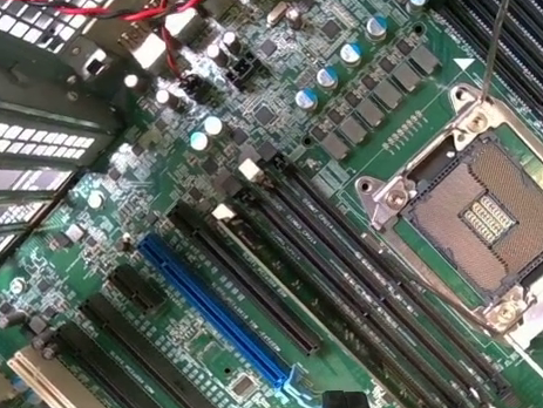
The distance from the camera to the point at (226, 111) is 8.3 inches.
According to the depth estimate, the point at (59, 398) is 8.5 inches from the camera.
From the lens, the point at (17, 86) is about 6.4 inches away.
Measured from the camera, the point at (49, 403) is 8.5 inches away.
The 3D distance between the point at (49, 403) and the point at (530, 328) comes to 8.6 inches.
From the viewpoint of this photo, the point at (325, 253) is 8.2 inches away.
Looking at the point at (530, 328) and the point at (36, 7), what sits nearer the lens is the point at (36, 7).
